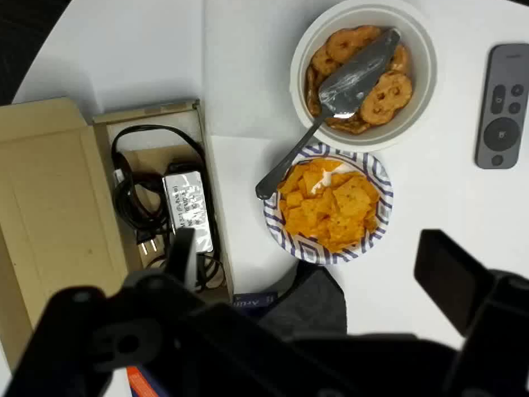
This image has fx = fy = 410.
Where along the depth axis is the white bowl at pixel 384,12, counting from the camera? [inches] 16.4 in
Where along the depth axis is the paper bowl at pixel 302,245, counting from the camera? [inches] 20.2 in
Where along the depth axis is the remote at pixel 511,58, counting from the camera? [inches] 17.9 in
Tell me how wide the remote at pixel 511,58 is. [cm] 4.8 cm
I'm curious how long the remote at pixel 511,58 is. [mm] 139 mm
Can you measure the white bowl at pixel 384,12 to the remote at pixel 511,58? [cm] 16.3 cm
